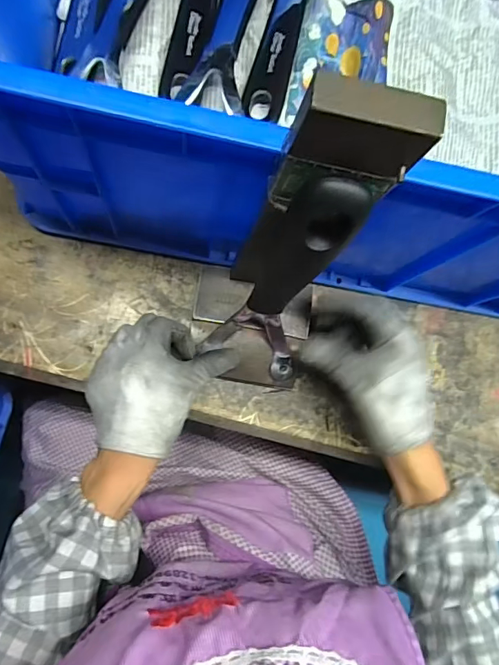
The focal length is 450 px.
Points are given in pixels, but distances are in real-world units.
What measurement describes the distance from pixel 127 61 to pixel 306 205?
277 millimetres

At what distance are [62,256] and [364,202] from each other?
0.960 feet

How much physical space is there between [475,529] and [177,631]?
236 millimetres

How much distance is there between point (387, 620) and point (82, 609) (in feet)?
0.682

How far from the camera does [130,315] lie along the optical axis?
400 millimetres

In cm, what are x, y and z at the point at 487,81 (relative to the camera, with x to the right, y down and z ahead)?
(21.6, -22.6, 44.8)

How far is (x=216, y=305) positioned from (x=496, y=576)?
0.301m

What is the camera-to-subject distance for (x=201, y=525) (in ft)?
1.370

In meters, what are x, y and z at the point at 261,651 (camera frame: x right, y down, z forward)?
(0.006, 0.169, 0.227)

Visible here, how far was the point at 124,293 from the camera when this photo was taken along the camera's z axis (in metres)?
0.403

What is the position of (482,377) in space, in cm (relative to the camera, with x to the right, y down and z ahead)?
(22.4, 4.5, 44.6)

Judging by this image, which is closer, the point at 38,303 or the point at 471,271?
the point at 38,303

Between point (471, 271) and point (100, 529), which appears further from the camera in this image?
point (471, 271)

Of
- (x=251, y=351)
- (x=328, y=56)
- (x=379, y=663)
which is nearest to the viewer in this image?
(x=379, y=663)

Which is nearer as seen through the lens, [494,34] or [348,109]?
[348,109]

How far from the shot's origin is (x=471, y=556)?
338mm

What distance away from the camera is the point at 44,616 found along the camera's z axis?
285mm

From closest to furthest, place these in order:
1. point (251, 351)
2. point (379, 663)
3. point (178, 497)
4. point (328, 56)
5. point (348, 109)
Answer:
point (348, 109) < point (379, 663) < point (251, 351) < point (328, 56) < point (178, 497)

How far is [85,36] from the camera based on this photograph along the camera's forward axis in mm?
378

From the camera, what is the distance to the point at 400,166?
19.1cm

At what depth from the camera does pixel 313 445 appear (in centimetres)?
41.1

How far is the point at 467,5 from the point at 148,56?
0.294m

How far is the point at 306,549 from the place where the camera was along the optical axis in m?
0.437
